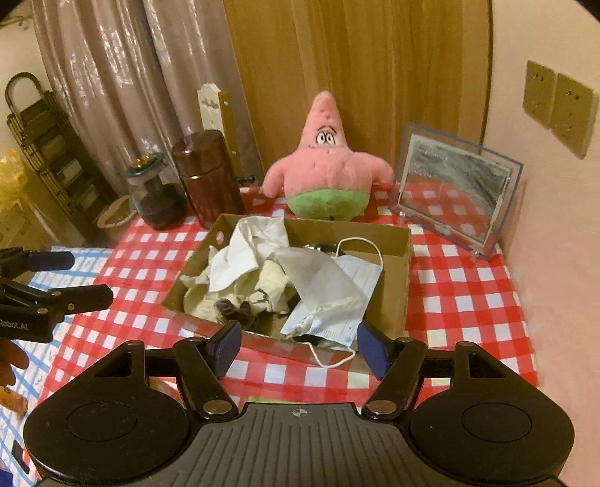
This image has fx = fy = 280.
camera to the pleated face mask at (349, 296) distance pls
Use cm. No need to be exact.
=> 36
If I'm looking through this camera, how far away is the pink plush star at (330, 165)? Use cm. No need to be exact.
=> 45
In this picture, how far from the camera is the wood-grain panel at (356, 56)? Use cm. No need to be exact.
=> 41
